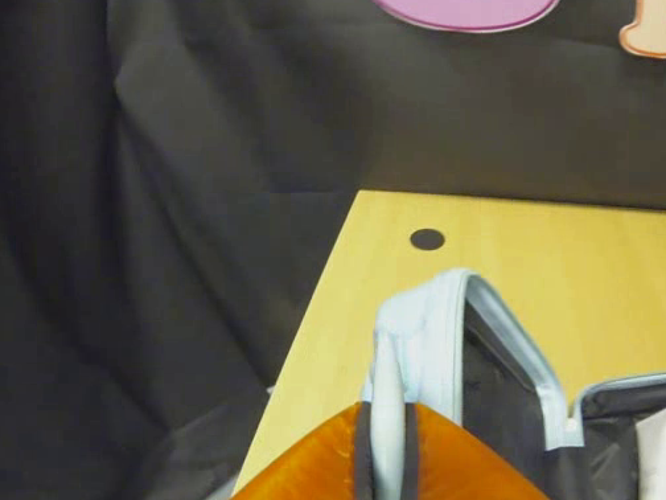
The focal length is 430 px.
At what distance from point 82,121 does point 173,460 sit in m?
0.828

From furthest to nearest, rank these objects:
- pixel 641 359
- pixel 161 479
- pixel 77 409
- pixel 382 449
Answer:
pixel 161 479, pixel 77 409, pixel 641 359, pixel 382 449

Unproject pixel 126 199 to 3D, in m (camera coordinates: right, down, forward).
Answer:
(-0.367, -0.096, 0.678)

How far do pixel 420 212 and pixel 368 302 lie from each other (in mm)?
232

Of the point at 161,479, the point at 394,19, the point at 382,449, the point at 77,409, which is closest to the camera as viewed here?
the point at 382,449

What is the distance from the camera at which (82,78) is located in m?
0.525

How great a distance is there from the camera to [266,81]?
2.000ft

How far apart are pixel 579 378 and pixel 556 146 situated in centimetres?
40.7

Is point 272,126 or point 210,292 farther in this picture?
point 210,292

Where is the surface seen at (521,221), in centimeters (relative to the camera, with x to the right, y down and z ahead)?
(30.4, -5.1, 63.5)

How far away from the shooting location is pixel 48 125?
1.640ft

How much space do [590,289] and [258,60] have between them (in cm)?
61.9

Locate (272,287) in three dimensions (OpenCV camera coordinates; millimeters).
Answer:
(-133, 93, 916)

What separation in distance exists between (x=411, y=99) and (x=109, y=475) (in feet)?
3.248

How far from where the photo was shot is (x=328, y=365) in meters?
0.466

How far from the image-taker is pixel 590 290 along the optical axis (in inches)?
19.55

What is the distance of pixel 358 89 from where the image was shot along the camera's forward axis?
0.592 meters

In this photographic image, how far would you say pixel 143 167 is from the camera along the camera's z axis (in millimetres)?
686

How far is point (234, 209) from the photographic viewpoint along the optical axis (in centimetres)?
78.4

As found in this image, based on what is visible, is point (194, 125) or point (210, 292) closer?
point (194, 125)

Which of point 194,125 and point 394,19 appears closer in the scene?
point 394,19

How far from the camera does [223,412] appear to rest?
3.150 ft

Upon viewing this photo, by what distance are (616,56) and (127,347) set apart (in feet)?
3.303
